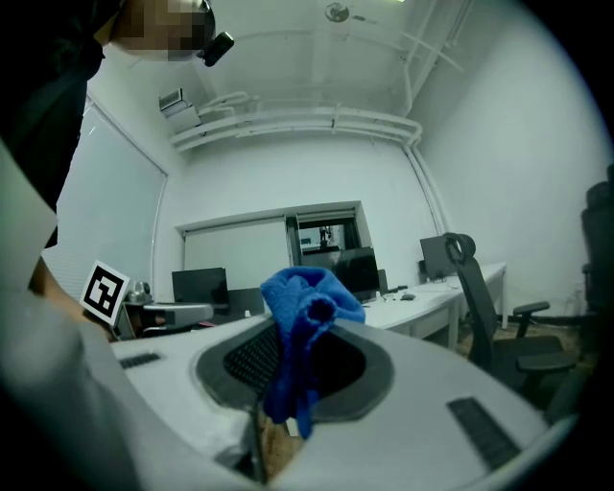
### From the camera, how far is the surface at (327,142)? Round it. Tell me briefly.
I'd say 1.7 metres.

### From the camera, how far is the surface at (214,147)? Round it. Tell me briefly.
I'd say 1.7 metres.

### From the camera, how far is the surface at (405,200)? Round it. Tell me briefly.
I'd say 1.6 metres.

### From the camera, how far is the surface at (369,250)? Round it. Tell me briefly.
I'd say 1.1 metres.

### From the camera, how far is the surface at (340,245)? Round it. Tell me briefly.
I'd say 1.8 metres.

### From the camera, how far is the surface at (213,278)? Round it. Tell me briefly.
I'd say 1.1 metres.

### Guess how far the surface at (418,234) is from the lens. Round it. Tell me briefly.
That's 1.5 metres.

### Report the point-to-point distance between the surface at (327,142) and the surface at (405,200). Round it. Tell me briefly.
~1.3 metres

